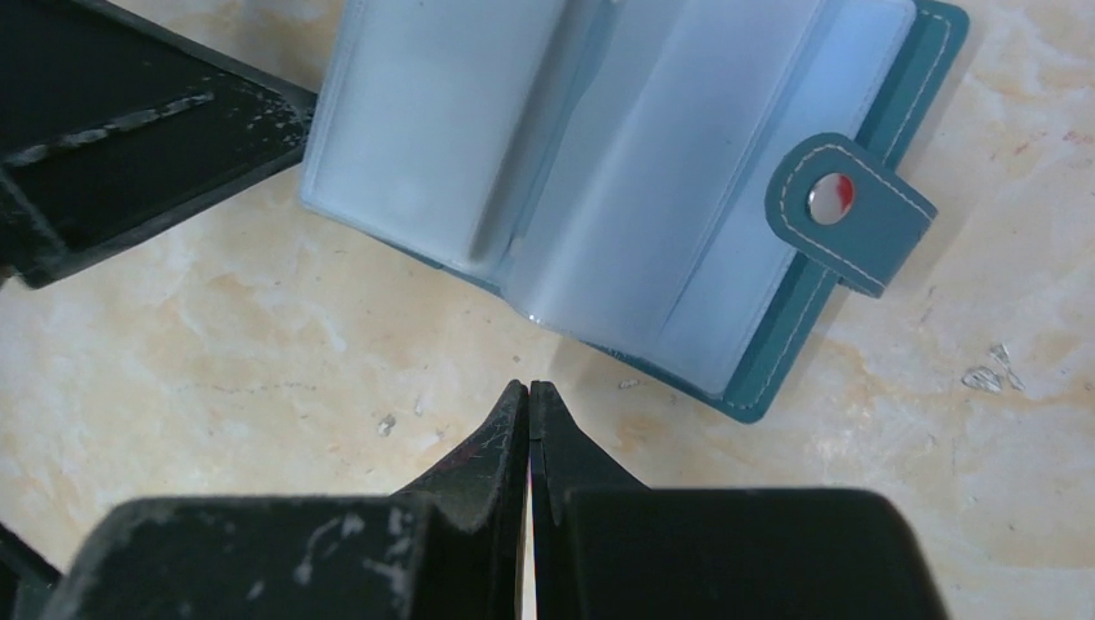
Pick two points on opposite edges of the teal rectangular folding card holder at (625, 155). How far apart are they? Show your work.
Physical size ≈ 15.4 cm
Opposite edges: (315, 211), (935, 211)
Size in pixels = 935 − 315 = 620 px
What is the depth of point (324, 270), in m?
0.191
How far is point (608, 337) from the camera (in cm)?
13.7
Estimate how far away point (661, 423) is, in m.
0.161
